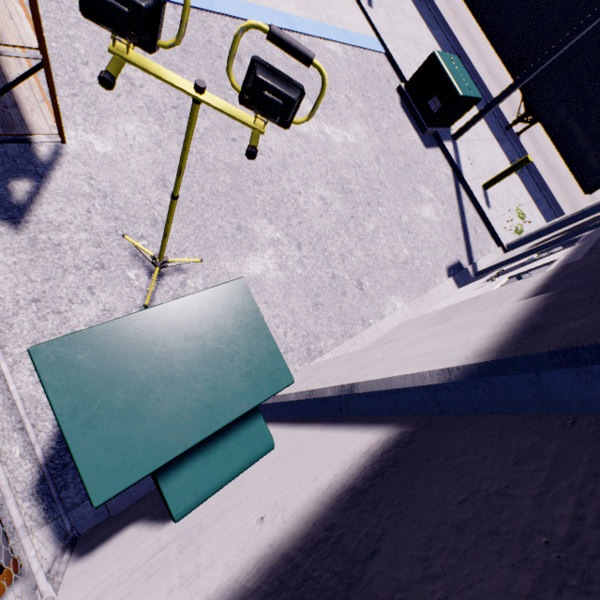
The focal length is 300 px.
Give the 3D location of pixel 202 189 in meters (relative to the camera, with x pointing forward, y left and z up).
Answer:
(4.20, 1.37, 1.54)

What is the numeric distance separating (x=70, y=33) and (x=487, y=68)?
1687 cm

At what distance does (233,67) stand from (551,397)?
6.54 meters

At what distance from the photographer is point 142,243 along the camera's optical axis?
3.56 m

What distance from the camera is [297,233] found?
4789mm

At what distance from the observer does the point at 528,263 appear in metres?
5.05

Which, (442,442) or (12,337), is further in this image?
(12,337)

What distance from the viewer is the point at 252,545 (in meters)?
1.21

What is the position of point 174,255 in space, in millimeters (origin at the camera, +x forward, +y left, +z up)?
(3703, 1545, 550)

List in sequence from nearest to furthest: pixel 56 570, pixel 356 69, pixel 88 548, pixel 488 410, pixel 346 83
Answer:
pixel 488 410 → pixel 56 570 → pixel 88 548 → pixel 346 83 → pixel 356 69

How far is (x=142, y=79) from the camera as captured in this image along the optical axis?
433 cm

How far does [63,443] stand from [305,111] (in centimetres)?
639

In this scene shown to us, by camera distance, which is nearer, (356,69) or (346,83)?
(346,83)

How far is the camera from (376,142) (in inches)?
269

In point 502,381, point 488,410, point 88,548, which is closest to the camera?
point 502,381

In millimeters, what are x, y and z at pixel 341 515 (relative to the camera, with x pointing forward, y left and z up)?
(1114, -155, -799)

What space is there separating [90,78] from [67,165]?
1458mm

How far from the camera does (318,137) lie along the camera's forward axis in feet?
19.2

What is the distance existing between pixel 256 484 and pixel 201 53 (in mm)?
6354

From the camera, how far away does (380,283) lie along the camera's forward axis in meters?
5.34

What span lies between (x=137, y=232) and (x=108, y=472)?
9.25 feet

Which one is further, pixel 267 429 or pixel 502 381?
pixel 267 429

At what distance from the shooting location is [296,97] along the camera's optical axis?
1.59 meters
